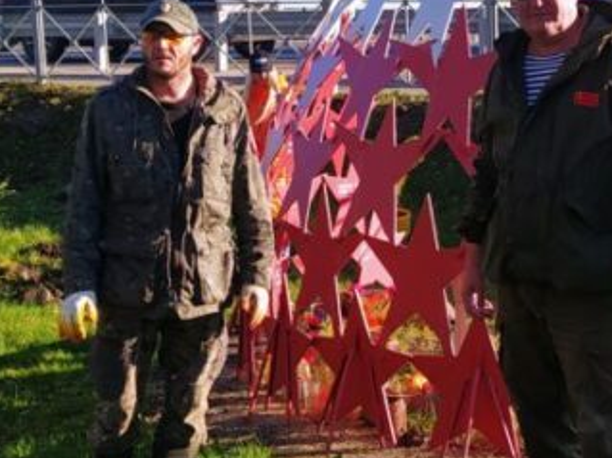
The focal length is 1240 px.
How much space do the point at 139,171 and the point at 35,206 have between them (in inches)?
355

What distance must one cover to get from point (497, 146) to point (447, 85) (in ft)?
4.88

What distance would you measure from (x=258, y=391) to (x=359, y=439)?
84cm

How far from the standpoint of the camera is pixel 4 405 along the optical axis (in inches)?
252

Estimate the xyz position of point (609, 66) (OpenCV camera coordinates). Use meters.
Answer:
(0.82, -0.44, 3.27)

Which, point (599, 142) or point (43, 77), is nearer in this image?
point (599, 142)

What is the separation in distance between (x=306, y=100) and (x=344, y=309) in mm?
1174

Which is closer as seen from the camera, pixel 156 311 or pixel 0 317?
pixel 156 311

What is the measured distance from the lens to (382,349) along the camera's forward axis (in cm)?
517

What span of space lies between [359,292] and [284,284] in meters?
0.46

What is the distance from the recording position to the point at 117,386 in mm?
4215

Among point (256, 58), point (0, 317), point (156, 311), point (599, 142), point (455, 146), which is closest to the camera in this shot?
point (599, 142)

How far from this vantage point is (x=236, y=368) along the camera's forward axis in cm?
670

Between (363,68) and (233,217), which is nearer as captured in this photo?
(233,217)

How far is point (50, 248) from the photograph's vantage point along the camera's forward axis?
10.7 meters

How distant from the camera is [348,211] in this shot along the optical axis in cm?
554

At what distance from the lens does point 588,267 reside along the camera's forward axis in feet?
10.7

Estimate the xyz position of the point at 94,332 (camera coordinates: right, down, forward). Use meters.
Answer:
(-0.66, 0.33, 4.13)

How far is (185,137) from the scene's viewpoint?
4109 millimetres

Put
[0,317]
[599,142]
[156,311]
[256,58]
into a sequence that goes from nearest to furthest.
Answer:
[599,142] → [156,311] → [0,317] → [256,58]

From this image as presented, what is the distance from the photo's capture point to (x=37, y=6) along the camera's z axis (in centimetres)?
1706

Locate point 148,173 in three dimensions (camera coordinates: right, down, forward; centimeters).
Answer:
(-49, -18, 404)

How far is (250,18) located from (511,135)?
1333 cm
